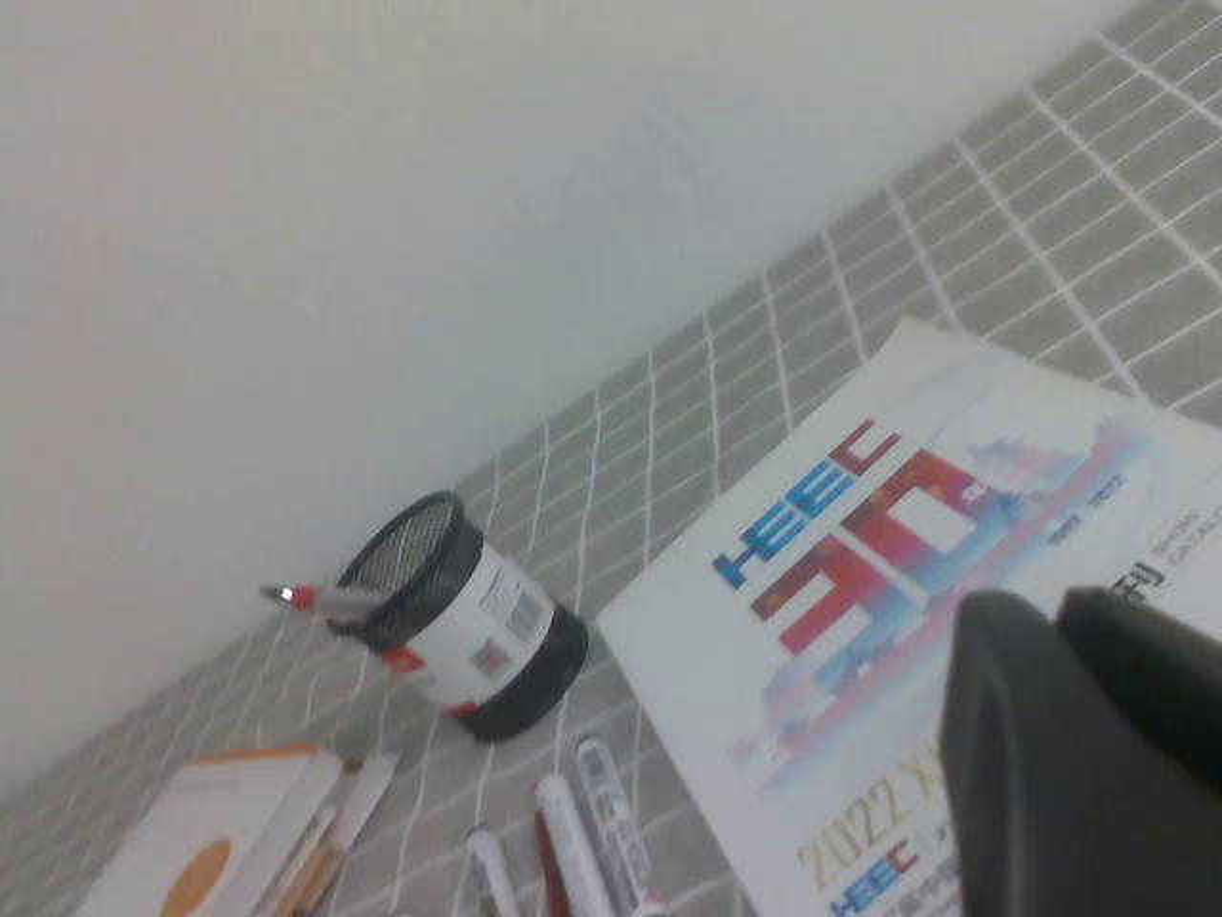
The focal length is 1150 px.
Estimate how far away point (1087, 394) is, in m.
0.42
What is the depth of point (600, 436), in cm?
74.7
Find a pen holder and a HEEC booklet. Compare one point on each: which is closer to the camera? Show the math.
Pen holder: pixel (461, 619), depth ≈ 54.1 cm
HEEC booklet: pixel (860, 633), depth ≈ 41.1 cm
Compare the depths: 41.1 < 54.1
Closer to the camera: HEEC booklet
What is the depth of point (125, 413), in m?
0.84
